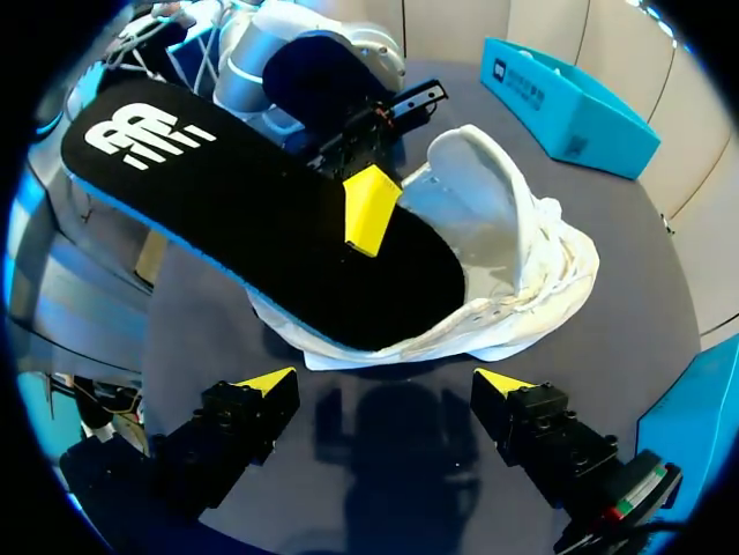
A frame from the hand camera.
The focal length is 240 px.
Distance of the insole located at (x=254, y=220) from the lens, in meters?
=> 0.072 m.
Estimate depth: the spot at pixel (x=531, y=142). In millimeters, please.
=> 311 mm.
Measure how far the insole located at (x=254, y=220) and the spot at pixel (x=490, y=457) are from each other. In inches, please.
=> 9.1 in.
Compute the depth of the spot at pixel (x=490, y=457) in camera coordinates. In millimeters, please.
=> 155 mm.
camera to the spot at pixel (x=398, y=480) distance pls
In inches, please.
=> 6.1 in.
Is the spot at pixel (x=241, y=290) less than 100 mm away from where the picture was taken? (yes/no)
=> No.
